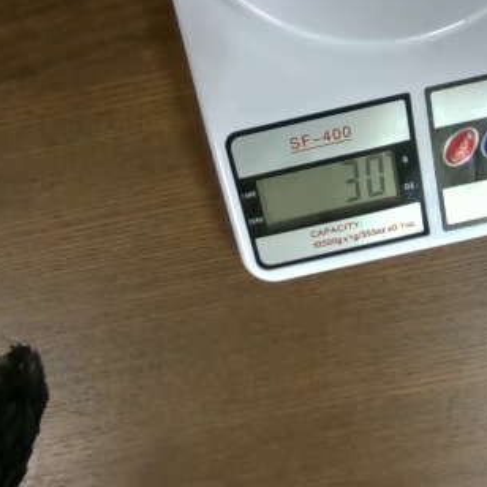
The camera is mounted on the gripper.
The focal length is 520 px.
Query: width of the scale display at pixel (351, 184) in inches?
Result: 0.7 inches.
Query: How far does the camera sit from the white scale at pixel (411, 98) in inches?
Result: 7.2 inches.
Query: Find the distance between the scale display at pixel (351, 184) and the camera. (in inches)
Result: 7.6 inches.
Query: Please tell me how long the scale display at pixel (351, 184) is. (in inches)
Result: 2.0 inches.
